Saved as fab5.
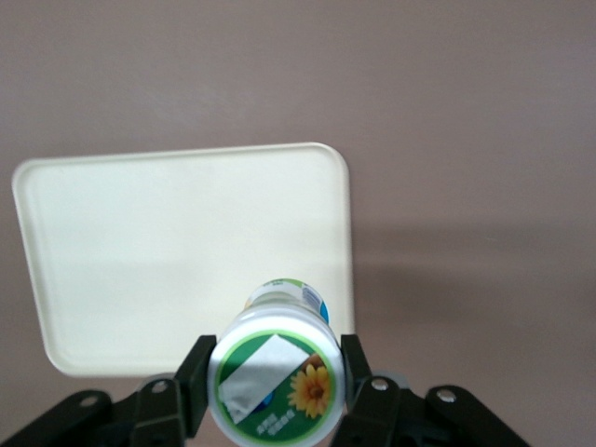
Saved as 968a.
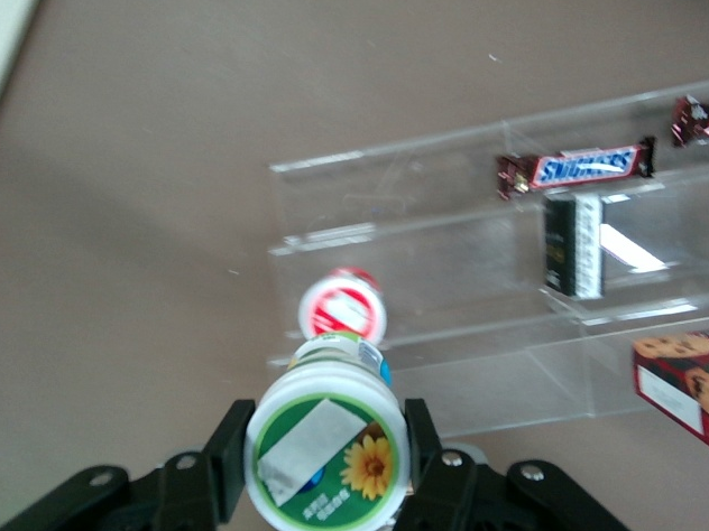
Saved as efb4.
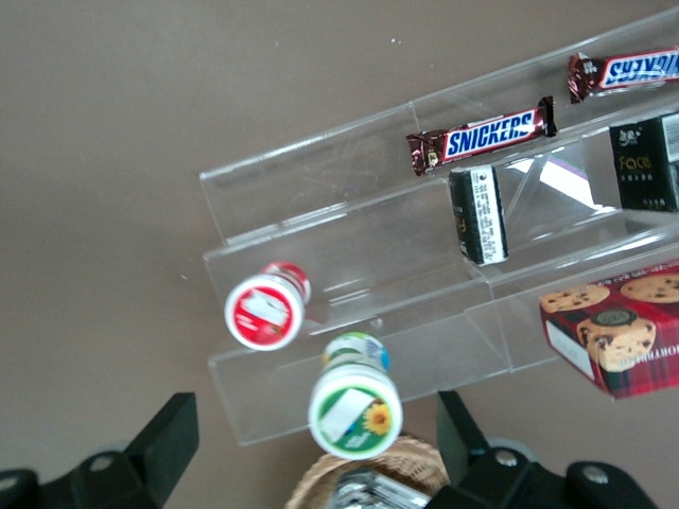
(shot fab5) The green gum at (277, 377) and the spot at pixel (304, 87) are 32 centimeters apart.
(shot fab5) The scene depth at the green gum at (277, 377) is 13 centimeters.
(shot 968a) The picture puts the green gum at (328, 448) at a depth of 13 centimeters.
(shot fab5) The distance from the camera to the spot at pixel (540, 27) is 35 centimeters.
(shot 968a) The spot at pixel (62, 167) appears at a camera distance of 46 centimeters.
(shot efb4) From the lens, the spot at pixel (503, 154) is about 42 centimeters away.
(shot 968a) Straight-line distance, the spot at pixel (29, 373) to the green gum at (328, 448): 52 centimeters.
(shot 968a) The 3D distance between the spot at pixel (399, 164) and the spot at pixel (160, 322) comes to 31 centimeters.
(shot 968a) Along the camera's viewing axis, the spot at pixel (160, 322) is 48 centimeters out.
